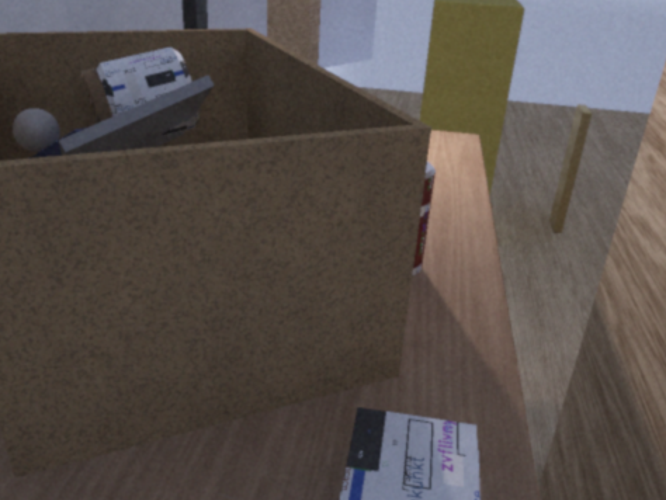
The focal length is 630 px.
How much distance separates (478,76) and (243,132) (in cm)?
168.0

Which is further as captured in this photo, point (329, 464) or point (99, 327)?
point (329, 464)

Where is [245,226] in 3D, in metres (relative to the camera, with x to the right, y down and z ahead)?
(-0.057, -0.015, 0.413)

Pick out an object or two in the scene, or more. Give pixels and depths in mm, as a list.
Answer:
- ball (35, 129): 569 mm
- tray (141, 122): 535 mm

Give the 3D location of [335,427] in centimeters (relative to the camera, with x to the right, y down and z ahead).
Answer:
(0.2, 13.7, 48.4)

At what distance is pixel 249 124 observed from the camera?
79.1 cm

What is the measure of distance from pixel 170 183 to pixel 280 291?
11.5 centimetres

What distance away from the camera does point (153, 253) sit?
39.4cm

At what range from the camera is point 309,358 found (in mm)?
490

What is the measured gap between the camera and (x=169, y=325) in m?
0.42

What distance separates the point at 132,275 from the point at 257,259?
0.269ft

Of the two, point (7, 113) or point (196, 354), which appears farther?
point (7, 113)

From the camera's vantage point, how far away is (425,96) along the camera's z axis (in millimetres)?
2342

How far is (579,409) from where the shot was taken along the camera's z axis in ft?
4.29

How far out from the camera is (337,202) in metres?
0.43

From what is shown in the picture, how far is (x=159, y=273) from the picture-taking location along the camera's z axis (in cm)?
40.2

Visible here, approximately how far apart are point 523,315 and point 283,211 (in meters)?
1.91

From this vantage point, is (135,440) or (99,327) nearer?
(99,327)
